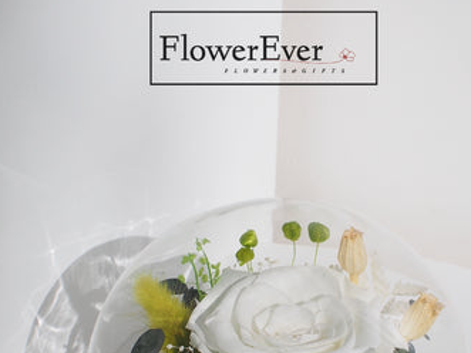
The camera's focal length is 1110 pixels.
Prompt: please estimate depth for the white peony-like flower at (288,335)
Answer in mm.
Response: About 404mm

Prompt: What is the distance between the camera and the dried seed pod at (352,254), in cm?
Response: About 44.5cm

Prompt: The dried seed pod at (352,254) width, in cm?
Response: About 1.1cm

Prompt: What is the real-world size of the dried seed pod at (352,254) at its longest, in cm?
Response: About 2.2cm

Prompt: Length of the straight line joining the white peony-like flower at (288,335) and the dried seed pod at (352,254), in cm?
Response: About 5.9cm

